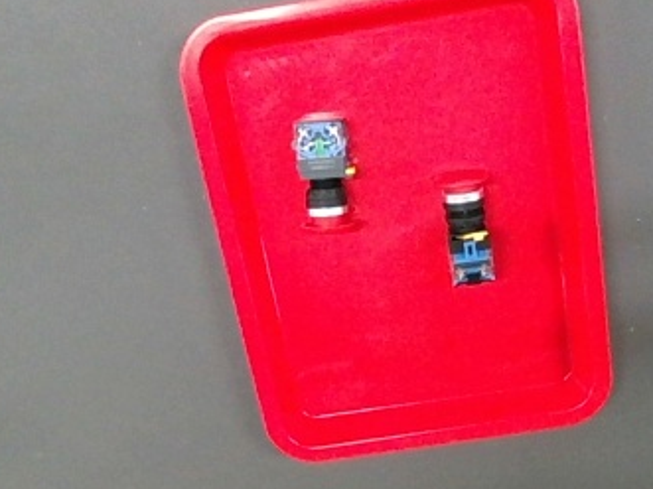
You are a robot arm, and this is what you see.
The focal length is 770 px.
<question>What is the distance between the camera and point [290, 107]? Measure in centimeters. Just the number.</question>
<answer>55.1</answer>
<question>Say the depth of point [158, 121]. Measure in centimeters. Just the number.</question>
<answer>56.2</answer>
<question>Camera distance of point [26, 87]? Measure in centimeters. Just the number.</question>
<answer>56.5</answer>
